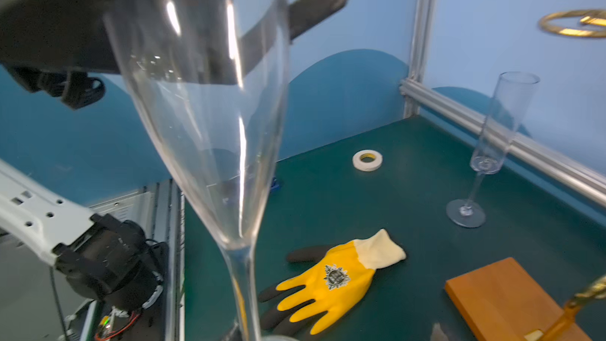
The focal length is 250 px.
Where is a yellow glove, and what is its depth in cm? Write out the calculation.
Position in the image: (330, 287)
Edges: (317, 264), (347, 311)
Apparent span = sqrt((347 - 317)^2 + (311 - 264)^2) = 56 px
Physical span ≈ 8.3 cm
Distance = focal length * physical span / apparent span = 250 * 8.3 / 56 = 37.1 cm
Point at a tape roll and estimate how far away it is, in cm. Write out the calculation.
Position in the image: (363, 166)
Edges: (352, 160), (382, 160)
Apparent span = 382 - 352 = 30 px
Physical span ≈ 7.7 cm
Distance = focal length * physical span / apparent span = 250 * 7.7 / 30 = 64.2 cm
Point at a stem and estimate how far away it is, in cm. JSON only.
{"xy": [465, 209], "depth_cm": 50.6}
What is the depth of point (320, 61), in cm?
62.4
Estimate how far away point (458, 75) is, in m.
0.653
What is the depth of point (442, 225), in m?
0.493
